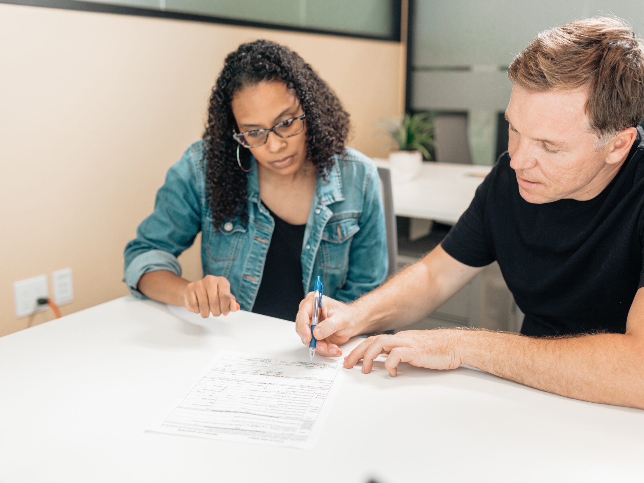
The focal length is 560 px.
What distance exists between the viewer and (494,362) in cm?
97

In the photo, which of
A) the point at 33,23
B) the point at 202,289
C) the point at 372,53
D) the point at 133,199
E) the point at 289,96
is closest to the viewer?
the point at 202,289

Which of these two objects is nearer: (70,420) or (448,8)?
(70,420)

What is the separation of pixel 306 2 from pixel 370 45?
0.71 metres

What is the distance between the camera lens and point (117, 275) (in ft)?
6.91

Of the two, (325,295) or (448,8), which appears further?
(448,8)

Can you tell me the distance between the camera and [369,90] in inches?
140

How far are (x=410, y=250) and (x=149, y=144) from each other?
3.85 ft

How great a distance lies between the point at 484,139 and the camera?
12.0 feet

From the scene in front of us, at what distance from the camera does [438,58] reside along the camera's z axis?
375 centimetres

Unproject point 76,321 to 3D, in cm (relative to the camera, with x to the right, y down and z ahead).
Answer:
(-54, 18, 124)

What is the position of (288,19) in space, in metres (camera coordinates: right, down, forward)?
(-0.16, -1.11, 2.79)

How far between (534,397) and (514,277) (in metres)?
0.41

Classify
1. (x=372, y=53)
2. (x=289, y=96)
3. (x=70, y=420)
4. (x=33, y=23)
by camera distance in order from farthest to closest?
1. (x=372, y=53)
2. (x=33, y=23)
3. (x=289, y=96)
4. (x=70, y=420)

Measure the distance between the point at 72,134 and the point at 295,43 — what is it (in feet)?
4.35

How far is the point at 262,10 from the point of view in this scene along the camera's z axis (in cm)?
260

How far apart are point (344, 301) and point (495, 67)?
2.52 meters

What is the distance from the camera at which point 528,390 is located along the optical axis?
0.94 m

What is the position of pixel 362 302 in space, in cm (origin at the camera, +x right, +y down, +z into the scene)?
(9, 13, 124)

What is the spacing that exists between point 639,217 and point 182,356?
0.91 meters

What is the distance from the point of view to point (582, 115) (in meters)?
1.01

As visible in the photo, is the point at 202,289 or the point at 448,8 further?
the point at 448,8

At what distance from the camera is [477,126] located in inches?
144
